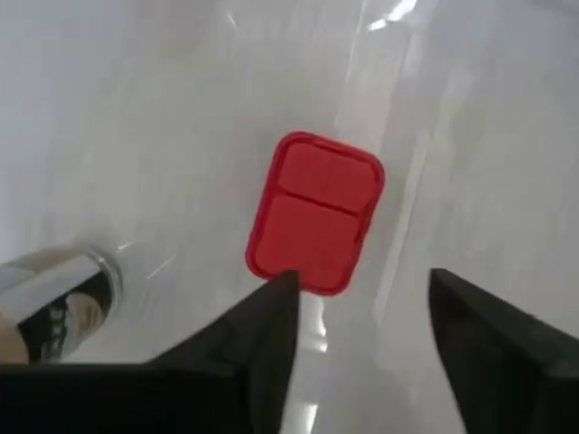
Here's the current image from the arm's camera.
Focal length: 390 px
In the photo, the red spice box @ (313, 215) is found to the left of the gripper.
